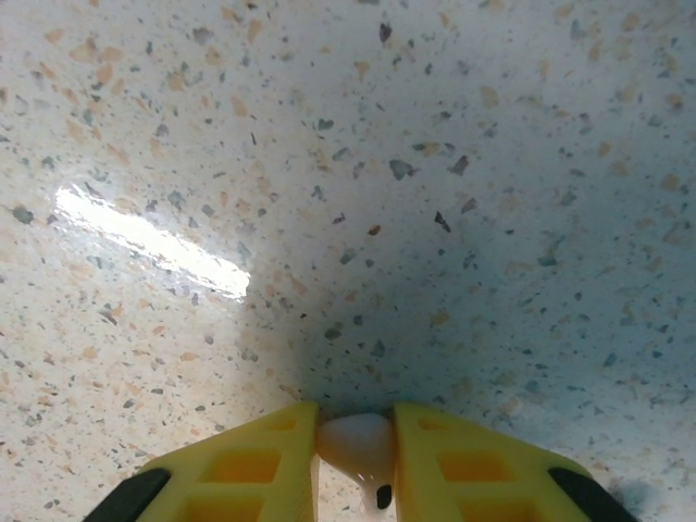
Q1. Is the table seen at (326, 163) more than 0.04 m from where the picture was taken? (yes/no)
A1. yes

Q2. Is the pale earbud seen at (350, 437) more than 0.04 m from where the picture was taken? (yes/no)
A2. yes

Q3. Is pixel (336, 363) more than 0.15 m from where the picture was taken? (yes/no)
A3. no

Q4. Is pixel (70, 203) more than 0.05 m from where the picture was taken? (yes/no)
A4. yes

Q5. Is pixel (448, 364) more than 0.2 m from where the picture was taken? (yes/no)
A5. no

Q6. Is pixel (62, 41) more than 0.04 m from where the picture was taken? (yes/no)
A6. yes

